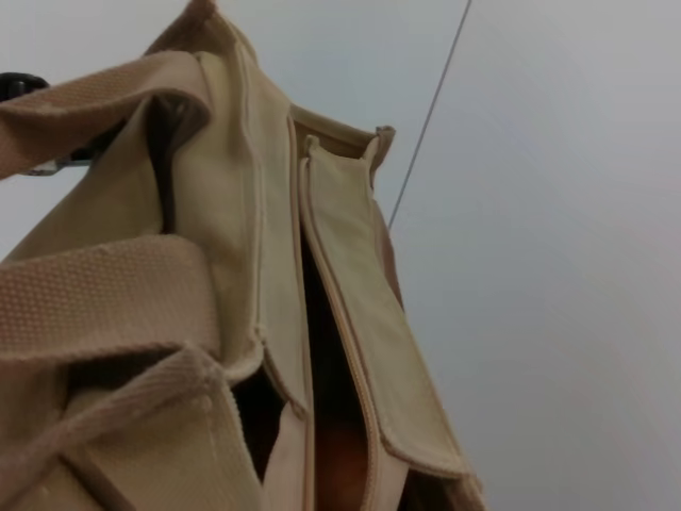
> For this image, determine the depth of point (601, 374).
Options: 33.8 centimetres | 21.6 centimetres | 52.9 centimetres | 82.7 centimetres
52.9 centimetres
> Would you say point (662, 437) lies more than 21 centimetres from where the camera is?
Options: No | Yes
Yes
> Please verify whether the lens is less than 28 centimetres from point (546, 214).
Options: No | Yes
No
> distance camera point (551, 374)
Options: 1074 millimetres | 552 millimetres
552 millimetres
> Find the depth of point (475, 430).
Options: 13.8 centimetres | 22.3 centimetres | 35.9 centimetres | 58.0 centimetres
58.0 centimetres
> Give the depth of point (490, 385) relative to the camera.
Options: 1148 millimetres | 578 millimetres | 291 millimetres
578 millimetres
